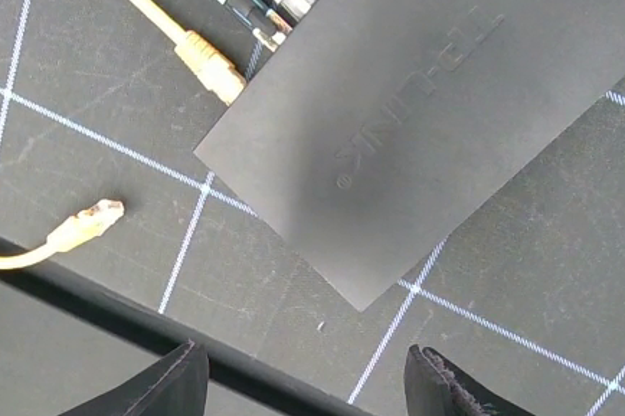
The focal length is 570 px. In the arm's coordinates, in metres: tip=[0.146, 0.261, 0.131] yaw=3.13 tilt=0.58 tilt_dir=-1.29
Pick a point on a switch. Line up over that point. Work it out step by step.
Switch: at (441, 102)
Where the gripper would land: (349, 264)
Gap right in the picture ≈ 0.033 m
Gap up in the picture ≈ 0.065 m
Picture right, in the arm's axes = (cos(yaw), sin(yaw)) = (cos(3.13), sin(3.13)) = (-1.000, 0.012)
Picture up, in the arm's axes = (-sin(yaw), cos(yaw)) = (-0.012, -1.000)
Move = gap right × picture right + gap up × picture up = 0.033 × (-1.000, 0.012) + 0.065 × (-0.012, -1.000) = (-0.034, -0.065) m
New position = tip + move = (0.146, 0.261) + (-0.034, -0.065) = (0.112, 0.196) m
Length of the move = √((-0.034)² + (-0.065)²) = 0.073 m
Already lined up (within 0.02 m)? 0.073 ≥ 0.02, so no
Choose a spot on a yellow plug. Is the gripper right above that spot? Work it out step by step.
Yellow plug: at (208, 68)
Where the gripper would land: (349, 264)
Gap right in the picture ≈ -0.061 m
Gap up in the picture ≈ 0.078 m
Picture right, in the arm's axes = (cos(yaw), sin(yaw)) = (cos(3.13), sin(3.13)) = (-1.000, 0.012)
Picture up, in the arm's axes = (-sin(yaw), cos(yaw)) = (-0.012, -1.000)
Move = gap right × picture right + gap up × picture up = -0.061 × (-1.000, 0.012) + 0.078 × (-0.012, -1.000) = (0.060, -0.079) m
New position = tip + move = (0.146, 0.261) + (0.060, -0.079) = (0.206, 0.182) m
Length of the move = √(0.060² + (-0.079)²) = 0.099 m
Lined up (within 0.02 m)? 0.099 ≥ 0.02, so no
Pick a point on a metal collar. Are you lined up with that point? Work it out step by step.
Metal collar: at (295, 0)
Where the gripper would land: (349, 264)
Gap right in the picture ≈ -0.024 m
Gap up in the picture ≈ 0.103 m
Picture right, in the arm's axes = (cos(yaw), sin(yaw)) = (cos(3.13), sin(3.13)) = (-1.000, 0.012)
Picture up, in the arm's axes = (-sin(yaw), cos(yaw)) = (-0.012, -1.000)
Move = gap right × picture right + gap up × picture up = -0.024 × (-1.000, 0.012) + 0.103 × (-0.012, -1.000) = (0.023, -0.103) m
New position = tip + move = (0.146, 0.261) + (0.023, -0.103) = (0.169, 0.158) m
Length of the move = √(0.023² + (-0.103)²) = 0.106 m
Lined up (within 0.02 m)? 0.106 ≥ 0.02, so no
